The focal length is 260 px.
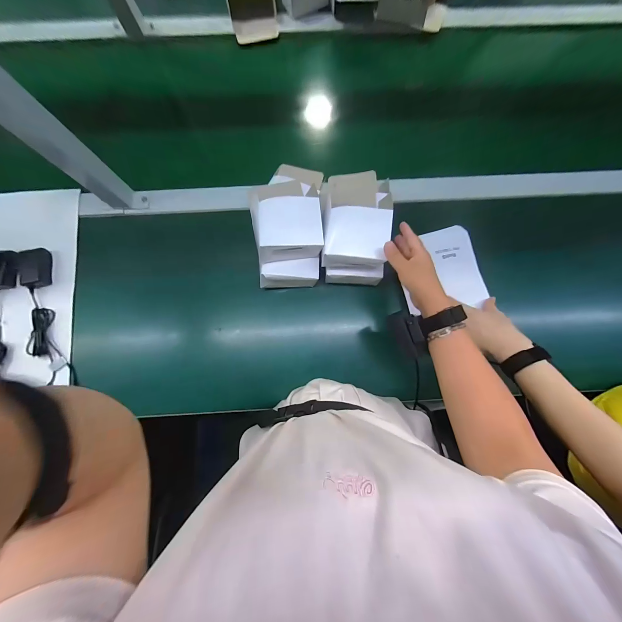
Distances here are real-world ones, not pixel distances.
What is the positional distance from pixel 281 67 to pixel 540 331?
0.99m

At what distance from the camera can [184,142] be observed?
25.65 inches

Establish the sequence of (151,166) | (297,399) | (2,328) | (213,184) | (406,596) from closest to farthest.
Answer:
(406,596) < (297,399) < (2,328) < (151,166) < (213,184)

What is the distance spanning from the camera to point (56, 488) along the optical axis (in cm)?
10.2

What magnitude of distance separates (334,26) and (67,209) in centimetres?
80.9

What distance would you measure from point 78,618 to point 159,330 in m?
0.56

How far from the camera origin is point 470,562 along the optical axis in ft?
0.48

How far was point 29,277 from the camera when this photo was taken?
504 mm

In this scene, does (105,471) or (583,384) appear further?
(583,384)

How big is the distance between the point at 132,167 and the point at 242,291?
1.244 feet

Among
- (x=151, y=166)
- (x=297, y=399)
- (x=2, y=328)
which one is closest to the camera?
(x=297, y=399)

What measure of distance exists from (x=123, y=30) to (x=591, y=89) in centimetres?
189.0

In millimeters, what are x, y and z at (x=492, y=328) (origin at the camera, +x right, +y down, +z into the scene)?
(297, 28, 431)

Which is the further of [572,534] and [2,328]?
[2,328]

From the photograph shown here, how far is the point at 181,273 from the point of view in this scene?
67.1 cm

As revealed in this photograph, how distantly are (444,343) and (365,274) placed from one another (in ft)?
0.60

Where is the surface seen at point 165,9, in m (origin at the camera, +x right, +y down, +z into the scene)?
(-0.343, -0.709, 0.618)

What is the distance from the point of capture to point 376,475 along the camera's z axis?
203mm

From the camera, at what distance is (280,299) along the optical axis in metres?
0.84

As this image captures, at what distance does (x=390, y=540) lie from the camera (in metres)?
0.16

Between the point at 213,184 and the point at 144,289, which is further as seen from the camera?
the point at 213,184

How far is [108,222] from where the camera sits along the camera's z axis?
52.5cm

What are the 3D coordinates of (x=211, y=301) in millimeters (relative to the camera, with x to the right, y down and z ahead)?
(-277, -28, 731)
